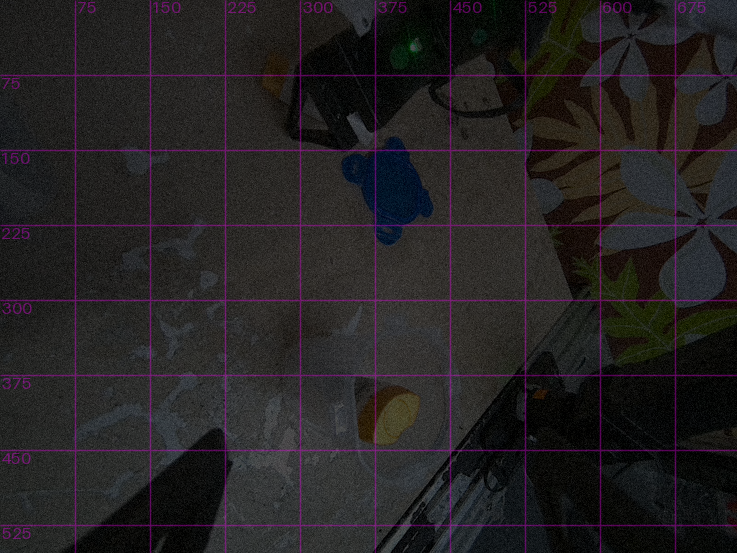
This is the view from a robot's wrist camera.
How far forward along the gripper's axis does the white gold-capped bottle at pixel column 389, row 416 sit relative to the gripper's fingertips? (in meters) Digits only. 0.068
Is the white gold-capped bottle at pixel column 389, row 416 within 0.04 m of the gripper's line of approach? No.
